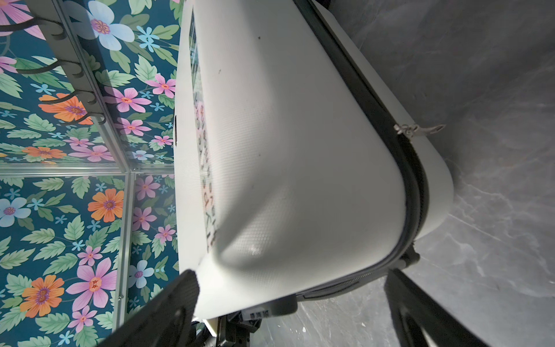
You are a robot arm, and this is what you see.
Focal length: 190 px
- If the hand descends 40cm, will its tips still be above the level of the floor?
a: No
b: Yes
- a
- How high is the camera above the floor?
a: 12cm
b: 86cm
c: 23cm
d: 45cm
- c
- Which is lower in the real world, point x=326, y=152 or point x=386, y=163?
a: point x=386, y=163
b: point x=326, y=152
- a
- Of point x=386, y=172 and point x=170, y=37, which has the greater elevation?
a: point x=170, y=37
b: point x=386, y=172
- a
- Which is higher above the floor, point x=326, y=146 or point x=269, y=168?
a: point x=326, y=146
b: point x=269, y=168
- b
